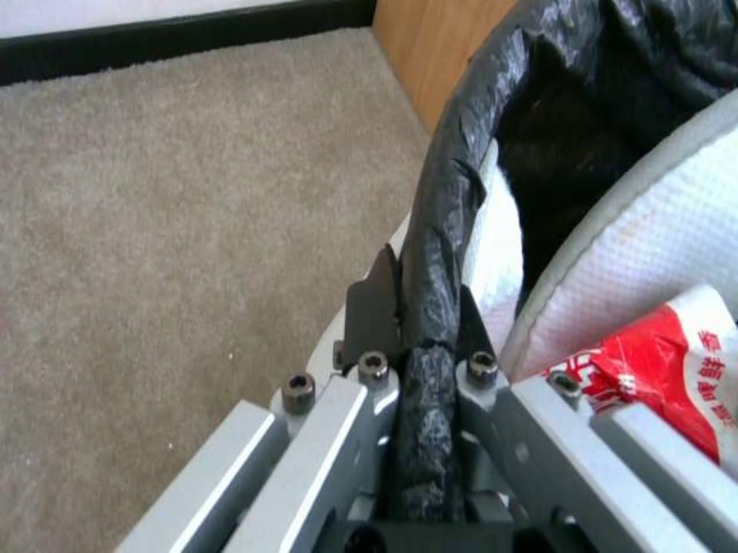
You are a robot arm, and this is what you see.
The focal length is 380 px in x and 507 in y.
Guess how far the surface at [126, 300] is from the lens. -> 18.2 inches
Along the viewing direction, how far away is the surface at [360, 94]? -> 27.5 inches
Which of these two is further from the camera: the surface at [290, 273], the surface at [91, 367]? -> the surface at [290, 273]
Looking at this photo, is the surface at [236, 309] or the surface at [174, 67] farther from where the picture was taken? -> the surface at [174, 67]
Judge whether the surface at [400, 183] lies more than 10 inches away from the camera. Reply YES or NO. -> YES
